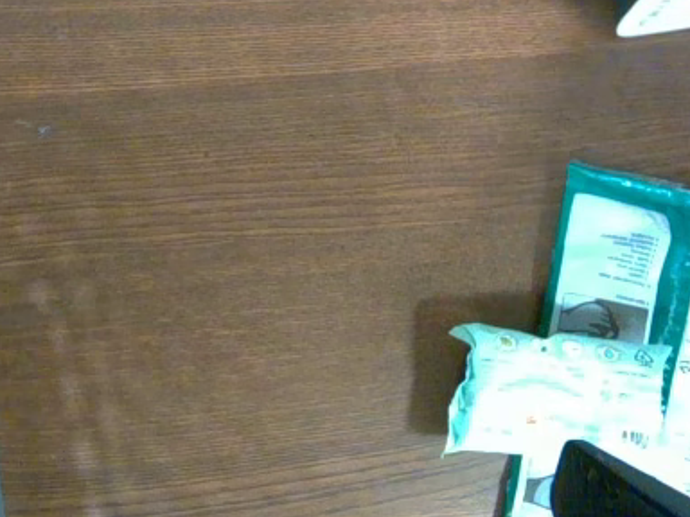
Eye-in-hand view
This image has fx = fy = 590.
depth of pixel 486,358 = 33.9 centimeters
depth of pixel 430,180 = 38.4 centimeters
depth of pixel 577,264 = 37.9 centimeters
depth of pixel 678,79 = 42.0 centimeters
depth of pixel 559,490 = 9.8 centimeters
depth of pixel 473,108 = 39.5 centimeters
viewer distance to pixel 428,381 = 36.8 centimeters
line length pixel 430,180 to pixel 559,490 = 30.0 centimeters
